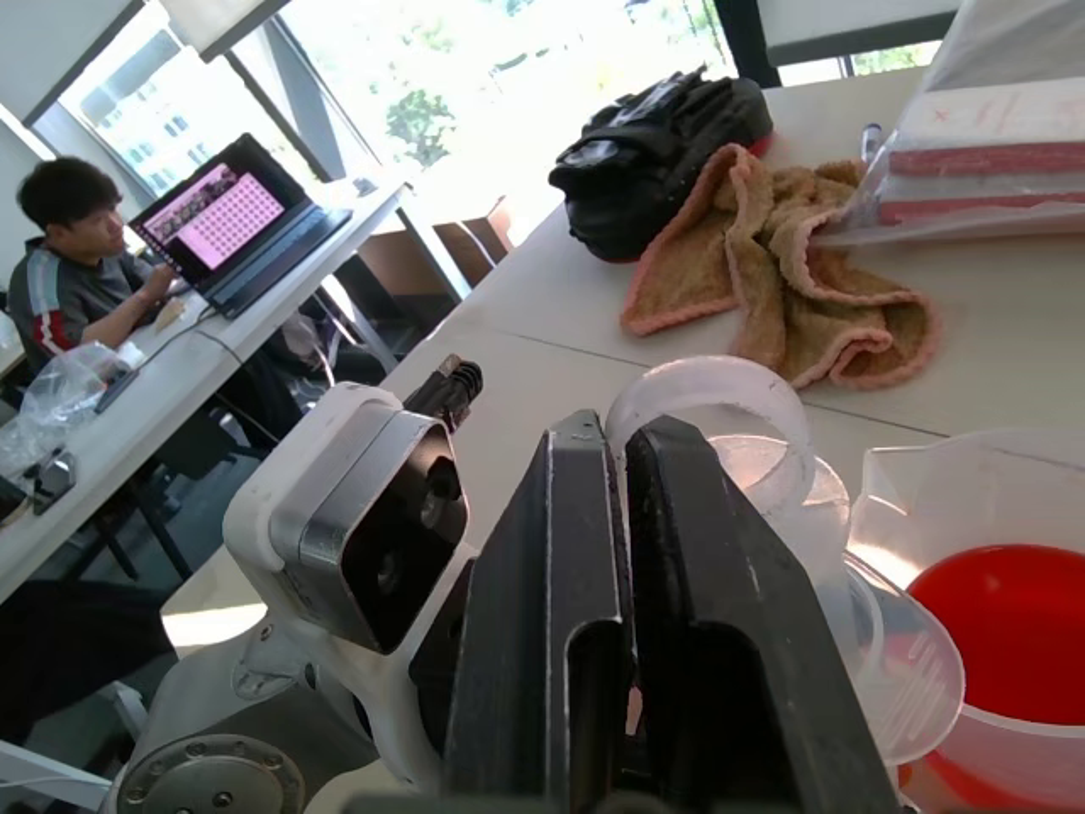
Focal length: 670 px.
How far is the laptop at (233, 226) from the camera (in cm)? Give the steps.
Actual size ≈ 33.6 cm
Endpoints: (180, 274), (290, 176)
Size in pixels = √((290 - 180)² + (274 - 176)²) = 147 px
Distance = focal length × actual size / size in pixels = 670 × 33.6 / 147 = 153.1 cm
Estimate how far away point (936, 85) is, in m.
0.425
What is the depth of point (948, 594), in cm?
23.4
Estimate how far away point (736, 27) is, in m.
0.965
